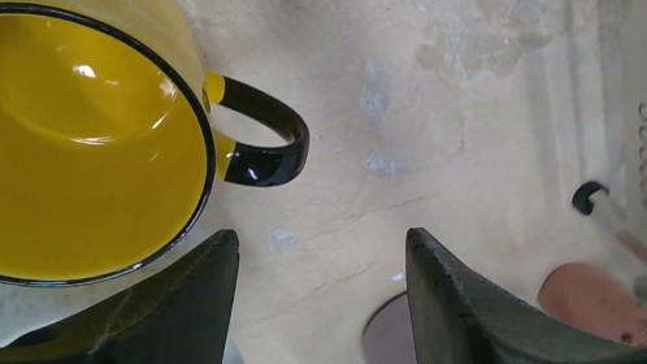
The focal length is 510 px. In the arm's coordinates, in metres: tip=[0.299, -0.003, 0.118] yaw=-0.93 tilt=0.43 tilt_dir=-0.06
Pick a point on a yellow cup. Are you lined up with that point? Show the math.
Yellow cup: pixel (57, 123)
Where the gripper would land: (298, 183)
Offset right in the picture ~ -0.087 m
Offset up in the picture ~ 0.002 m
Picture right, in the arm's axes = (cos(yaw), sin(yaw)) = (cos(-0.93), sin(-0.93)) = (0.598, -0.802)
Picture up, in the arm's axes = (-sin(yaw), cos(yaw)) = (0.802, 0.598)
Move = offset right * picture right + offset up * picture up = -0.087 * (0.598, -0.802) + 0.002 * (0.802, 0.598) = (-0.050, 0.071) m
Target = tip + move = (0.299, -0.003) + (-0.050, 0.071) = (0.249, 0.068) m
Distance to move = sqrt((-0.050)**2 + 0.071**2) = 0.087 m
Lined up (within 0.02 m)? 0.087 >= 0.02, so no
